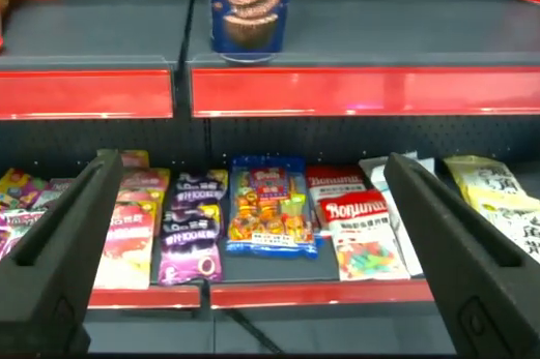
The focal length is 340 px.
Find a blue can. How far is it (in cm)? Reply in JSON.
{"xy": [248, 7], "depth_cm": 25.5}
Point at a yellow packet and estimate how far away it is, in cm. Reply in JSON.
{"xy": [513, 212], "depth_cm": 67.4}
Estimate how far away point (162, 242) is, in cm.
63.8
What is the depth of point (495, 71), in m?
0.286
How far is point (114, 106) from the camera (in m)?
0.295
